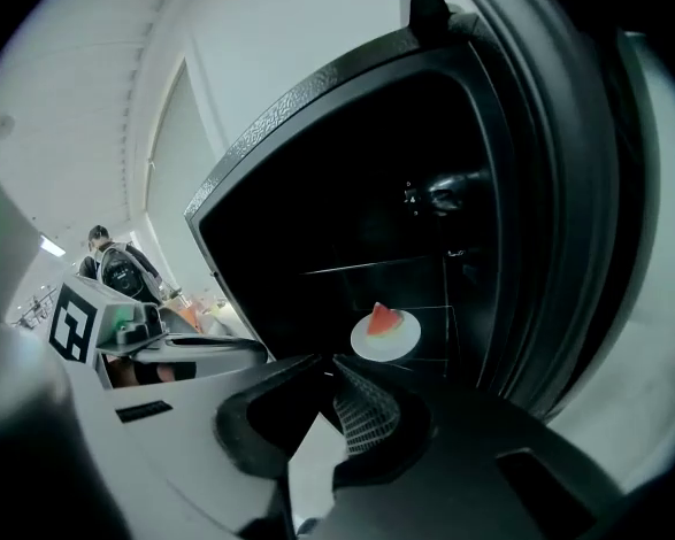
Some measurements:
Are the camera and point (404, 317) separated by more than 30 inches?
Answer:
no
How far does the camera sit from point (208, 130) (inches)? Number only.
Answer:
21.4
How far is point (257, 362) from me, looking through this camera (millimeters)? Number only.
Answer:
139
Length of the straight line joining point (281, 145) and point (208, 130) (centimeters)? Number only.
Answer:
87.8
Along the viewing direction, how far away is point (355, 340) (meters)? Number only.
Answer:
0.371
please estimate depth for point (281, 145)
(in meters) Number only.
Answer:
0.111
